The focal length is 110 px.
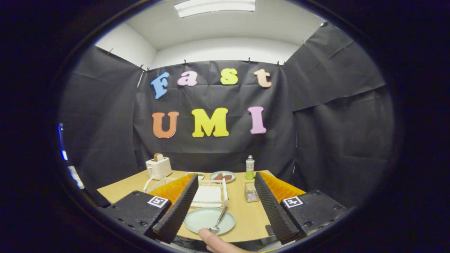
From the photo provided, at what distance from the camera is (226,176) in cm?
76.7

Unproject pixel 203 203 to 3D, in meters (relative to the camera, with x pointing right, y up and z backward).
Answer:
(-0.108, -0.366, -0.382)

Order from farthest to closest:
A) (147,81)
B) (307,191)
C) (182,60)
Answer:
(182,60)
(147,81)
(307,191)

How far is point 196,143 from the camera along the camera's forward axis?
1.031 metres

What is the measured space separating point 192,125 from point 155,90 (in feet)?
2.221

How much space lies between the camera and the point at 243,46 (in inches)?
47.25

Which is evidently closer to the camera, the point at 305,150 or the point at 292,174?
the point at 305,150

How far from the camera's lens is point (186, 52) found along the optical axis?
115.0 cm

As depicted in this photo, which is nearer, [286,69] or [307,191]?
[307,191]

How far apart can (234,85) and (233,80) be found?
8.6cm

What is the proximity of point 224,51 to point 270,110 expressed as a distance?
1112 millimetres

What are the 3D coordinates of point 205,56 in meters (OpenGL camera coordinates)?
(-0.296, 1.098, -1.150)

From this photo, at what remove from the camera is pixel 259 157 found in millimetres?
1053

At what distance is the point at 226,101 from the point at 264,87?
47.9 centimetres

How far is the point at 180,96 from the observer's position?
1048 mm

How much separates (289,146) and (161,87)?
1577 millimetres

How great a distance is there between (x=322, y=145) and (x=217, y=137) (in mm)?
941

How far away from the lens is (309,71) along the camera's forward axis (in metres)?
0.672

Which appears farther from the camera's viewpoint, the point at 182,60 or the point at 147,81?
the point at 182,60

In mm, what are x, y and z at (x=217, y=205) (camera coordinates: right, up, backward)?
(-50, -400, -407)

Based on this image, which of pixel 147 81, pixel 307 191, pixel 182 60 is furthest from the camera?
pixel 182 60

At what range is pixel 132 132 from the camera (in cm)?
90.3

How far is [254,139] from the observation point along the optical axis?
1.065 metres
